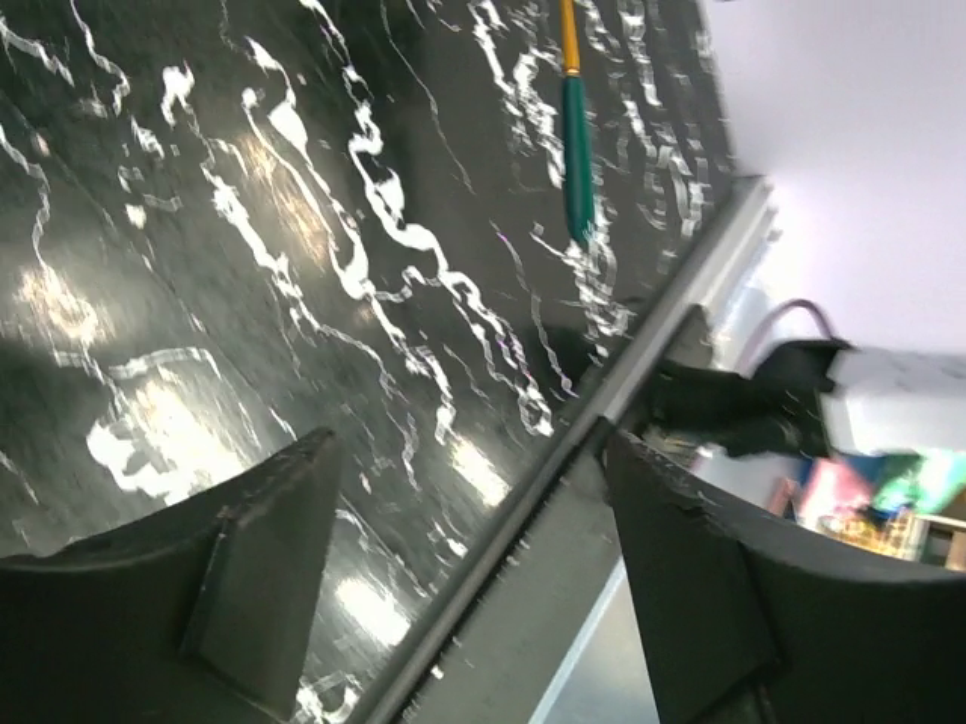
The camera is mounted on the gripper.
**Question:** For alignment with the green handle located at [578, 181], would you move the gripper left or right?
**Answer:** My answer: right.

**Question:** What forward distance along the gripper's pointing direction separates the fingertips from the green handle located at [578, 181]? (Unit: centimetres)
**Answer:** Roughly 19.5 cm ahead of the tips.

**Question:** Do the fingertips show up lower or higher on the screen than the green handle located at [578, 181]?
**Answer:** In the photo, the fingertips appear lower than the green handle located at [578, 181].

